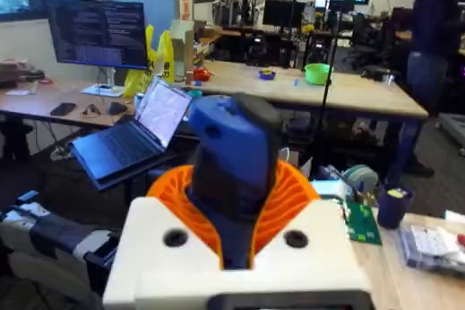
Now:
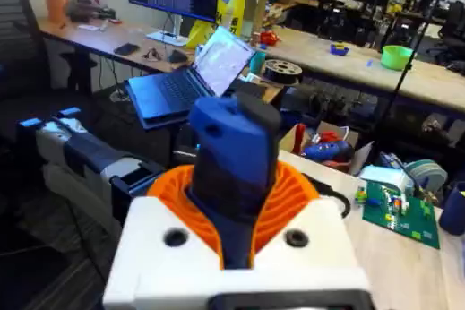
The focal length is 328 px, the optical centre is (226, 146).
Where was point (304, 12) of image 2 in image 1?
[229, 41]
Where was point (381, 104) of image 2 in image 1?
[314, 117]
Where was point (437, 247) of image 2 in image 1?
[380, 244]
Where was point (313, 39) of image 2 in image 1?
[242, 68]
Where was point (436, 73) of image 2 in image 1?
[354, 82]
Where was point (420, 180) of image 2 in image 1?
[357, 185]
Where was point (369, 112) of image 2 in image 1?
[305, 125]
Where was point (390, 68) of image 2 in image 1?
[314, 84]
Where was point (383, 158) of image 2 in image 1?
[323, 171]
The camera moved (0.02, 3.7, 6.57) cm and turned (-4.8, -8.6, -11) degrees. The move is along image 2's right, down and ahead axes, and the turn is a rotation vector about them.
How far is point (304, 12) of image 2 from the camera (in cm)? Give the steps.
Match in image 1: (229, 41)
Lens distortion: small
With the camera's turn undone = (229, 41) rotated by (4.8, 8.6, 11) degrees = (303, 15)
Disparity in y = 15 - 12 = 3 px, too small to triangulate
Depth: about 457.4 cm
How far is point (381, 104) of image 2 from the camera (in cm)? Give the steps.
Match in image 1: (314, 117)
Lens distortion: small
With the camera's turn undone = (314, 117) rotated by (4.8, 8.6, 11) degrees = (377, 110)
Disparity in y = 110 - 104 = 6 px, too small to triangulate
Depth: about 265.5 cm
